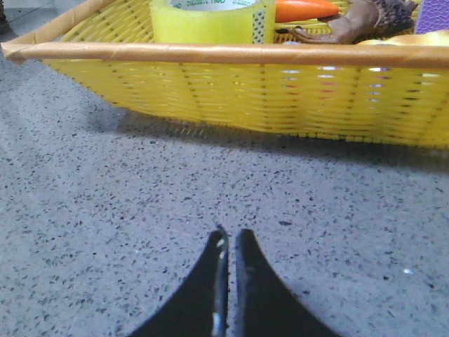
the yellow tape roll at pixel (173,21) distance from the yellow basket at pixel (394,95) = 182 mm
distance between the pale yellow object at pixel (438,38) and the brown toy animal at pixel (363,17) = 115 mm
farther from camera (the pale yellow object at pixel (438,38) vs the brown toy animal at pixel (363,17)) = The brown toy animal
